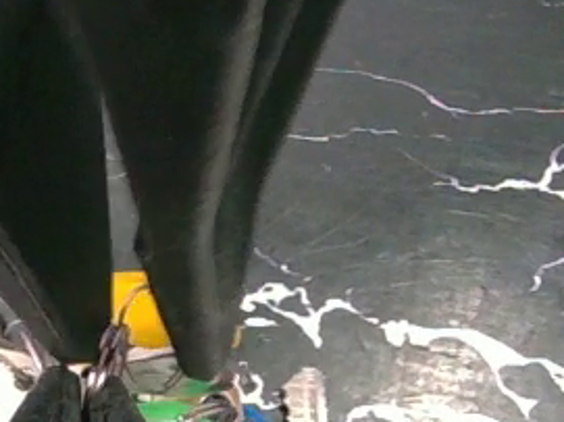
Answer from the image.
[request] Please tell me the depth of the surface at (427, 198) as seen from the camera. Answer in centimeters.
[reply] About 21.9 cm.
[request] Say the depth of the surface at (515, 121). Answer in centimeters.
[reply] It's 23.1 cm away.
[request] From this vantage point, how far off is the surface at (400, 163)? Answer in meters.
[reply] The camera is 0.223 m from the surface at (400, 163).
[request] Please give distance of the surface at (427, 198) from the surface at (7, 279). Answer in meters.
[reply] Somewhere around 0.122 m.
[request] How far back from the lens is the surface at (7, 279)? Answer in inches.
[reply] Close to 4.7 in.
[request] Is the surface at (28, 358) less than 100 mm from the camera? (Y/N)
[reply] N.
